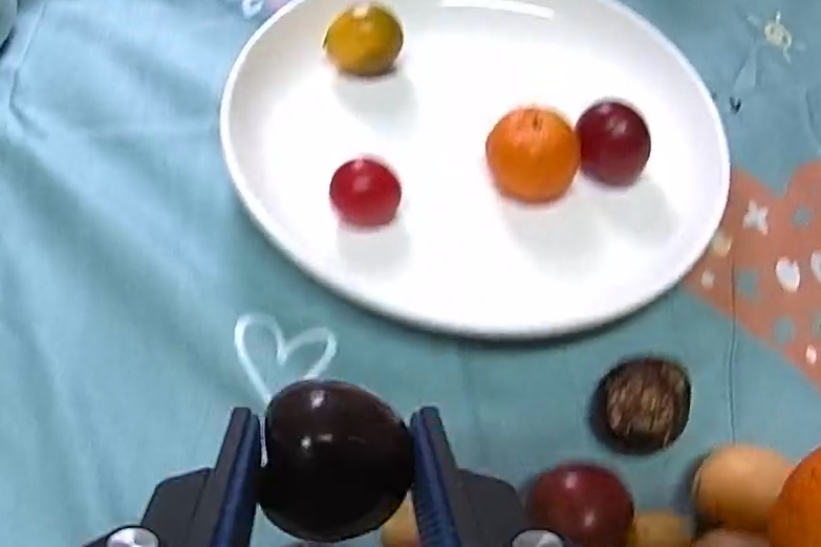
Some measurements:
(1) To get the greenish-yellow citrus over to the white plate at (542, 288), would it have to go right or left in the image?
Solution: right
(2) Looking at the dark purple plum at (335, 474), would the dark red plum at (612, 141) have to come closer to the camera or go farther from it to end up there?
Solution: closer
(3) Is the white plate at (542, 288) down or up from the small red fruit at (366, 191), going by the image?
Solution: down
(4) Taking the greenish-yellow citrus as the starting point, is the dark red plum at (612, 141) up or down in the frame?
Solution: down
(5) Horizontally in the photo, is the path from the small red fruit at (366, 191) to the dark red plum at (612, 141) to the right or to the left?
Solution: right
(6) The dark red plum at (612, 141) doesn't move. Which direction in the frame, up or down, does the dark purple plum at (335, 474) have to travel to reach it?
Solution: up
